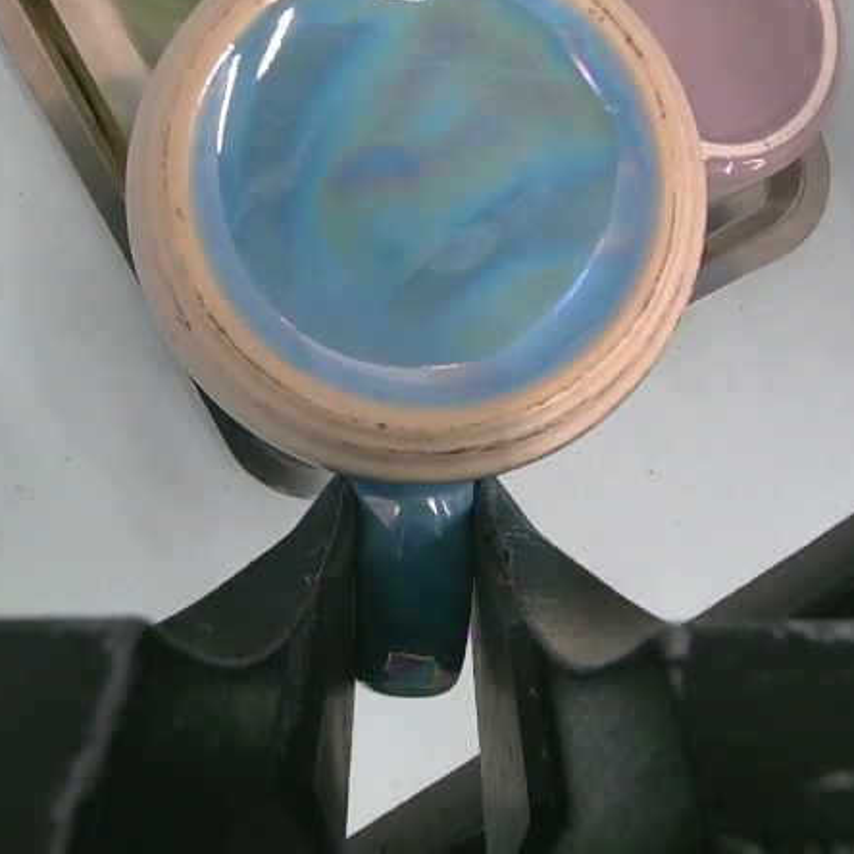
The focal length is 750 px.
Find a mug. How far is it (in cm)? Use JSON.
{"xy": [416, 181], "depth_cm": 10.4}
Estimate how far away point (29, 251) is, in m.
0.259
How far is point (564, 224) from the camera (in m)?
0.104
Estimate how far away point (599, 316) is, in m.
0.104
